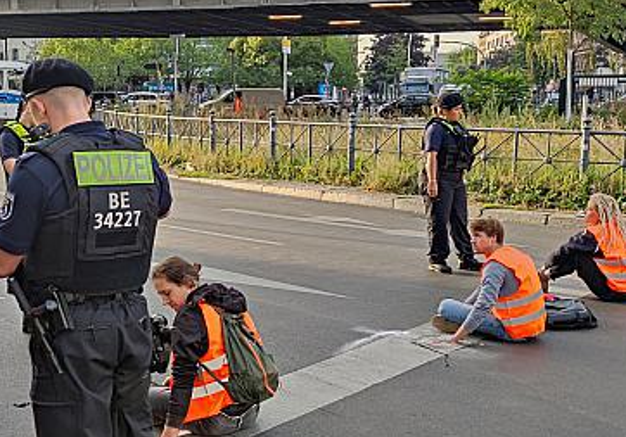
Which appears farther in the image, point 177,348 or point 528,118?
point 528,118

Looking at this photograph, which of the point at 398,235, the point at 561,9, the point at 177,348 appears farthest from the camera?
the point at 561,9

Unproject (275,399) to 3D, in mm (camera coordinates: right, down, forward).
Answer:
(-232, 1126, 5605)

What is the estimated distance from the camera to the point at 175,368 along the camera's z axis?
15.0ft

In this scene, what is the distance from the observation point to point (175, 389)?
14.9 feet

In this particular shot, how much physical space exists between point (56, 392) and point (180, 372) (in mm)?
1435

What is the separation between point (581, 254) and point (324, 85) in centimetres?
5545

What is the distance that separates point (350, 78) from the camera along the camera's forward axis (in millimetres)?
79033

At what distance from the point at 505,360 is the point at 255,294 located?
2.72m

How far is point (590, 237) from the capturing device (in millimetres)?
8235

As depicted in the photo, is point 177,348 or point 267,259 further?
point 267,259

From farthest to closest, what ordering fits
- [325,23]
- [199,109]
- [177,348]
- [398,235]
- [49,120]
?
[325,23] > [199,109] > [398,235] > [177,348] > [49,120]

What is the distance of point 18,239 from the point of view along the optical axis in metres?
3.06

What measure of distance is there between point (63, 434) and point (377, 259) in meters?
7.39

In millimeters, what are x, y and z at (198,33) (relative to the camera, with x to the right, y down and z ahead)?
(-6261, -10031, 49506)

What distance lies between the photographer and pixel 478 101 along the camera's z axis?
2978cm

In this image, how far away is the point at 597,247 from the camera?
325 inches

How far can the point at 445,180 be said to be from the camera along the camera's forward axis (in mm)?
9653

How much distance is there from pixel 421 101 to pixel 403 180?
3358cm

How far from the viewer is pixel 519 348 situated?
6858 millimetres

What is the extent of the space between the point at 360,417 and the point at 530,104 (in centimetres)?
2600

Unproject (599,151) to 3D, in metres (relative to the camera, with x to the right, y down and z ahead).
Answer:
(4.68, -1.10, 15.16)
